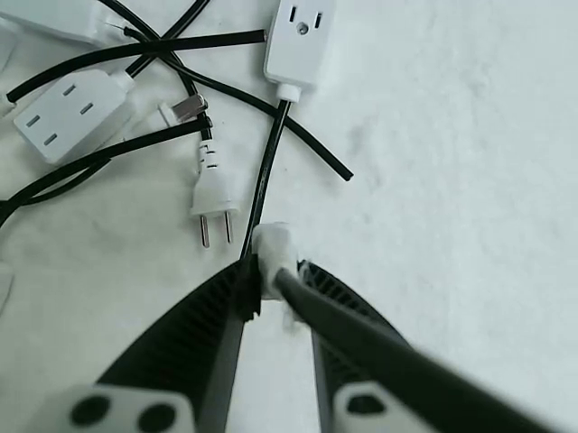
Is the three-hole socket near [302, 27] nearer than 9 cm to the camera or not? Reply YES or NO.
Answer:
NO
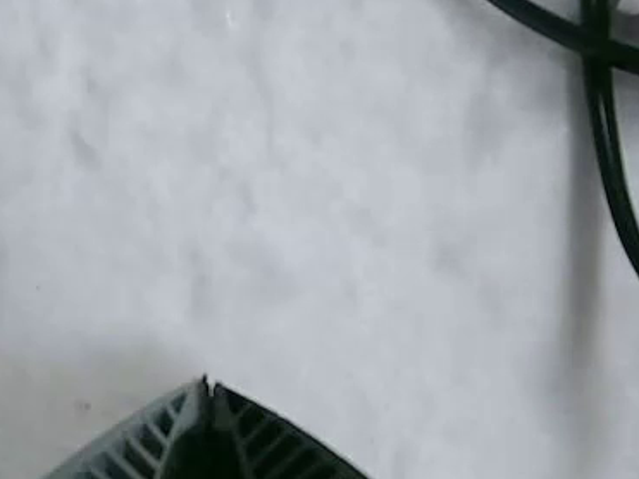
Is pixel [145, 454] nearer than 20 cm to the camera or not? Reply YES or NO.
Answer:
YES
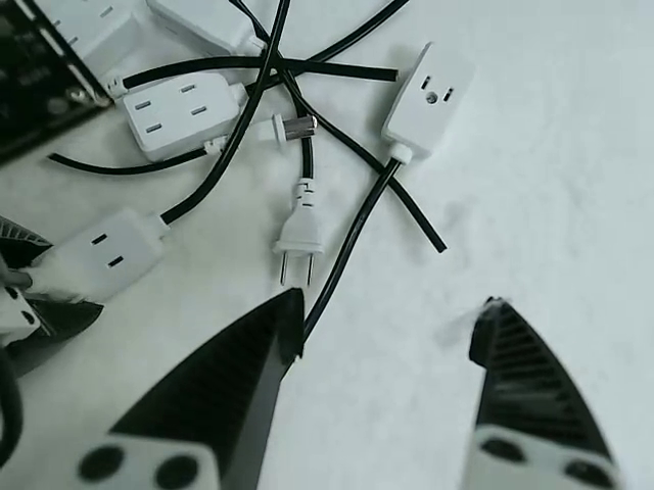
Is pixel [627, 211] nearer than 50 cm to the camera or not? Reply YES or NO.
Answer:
YES
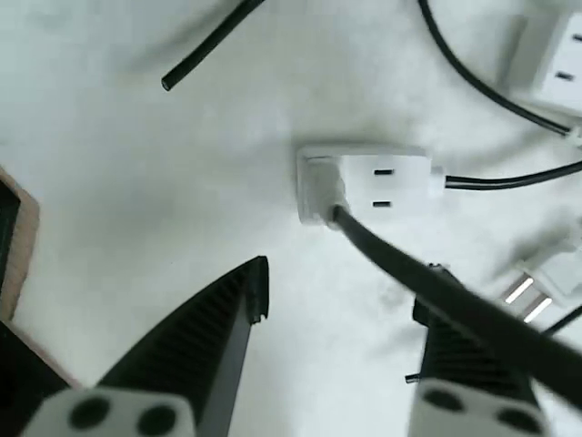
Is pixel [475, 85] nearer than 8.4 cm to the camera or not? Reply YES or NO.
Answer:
NO
